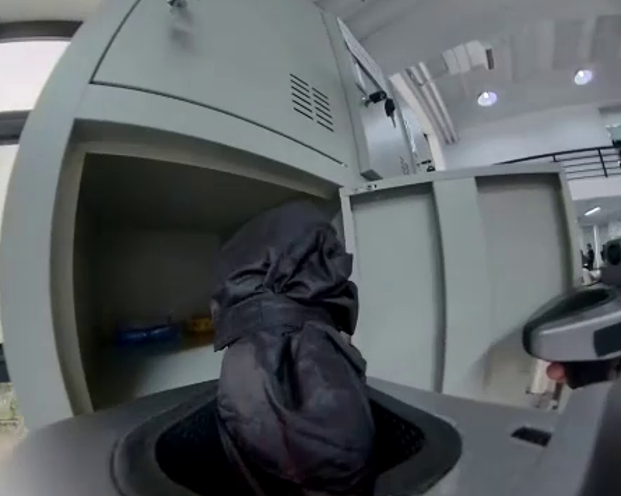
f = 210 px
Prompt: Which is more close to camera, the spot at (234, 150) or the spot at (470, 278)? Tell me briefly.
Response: The nearer one is the spot at (234, 150).

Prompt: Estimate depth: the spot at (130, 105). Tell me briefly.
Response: Estimated at 9.5 cm.

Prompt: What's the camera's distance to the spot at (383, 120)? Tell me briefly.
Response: The camera is 38.4 cm from the spot at (383, 120).

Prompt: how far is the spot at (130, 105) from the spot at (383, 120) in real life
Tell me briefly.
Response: Somewhere around 41.4 cm.

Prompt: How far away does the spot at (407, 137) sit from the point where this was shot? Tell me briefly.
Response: 52.1 cm from the camera.

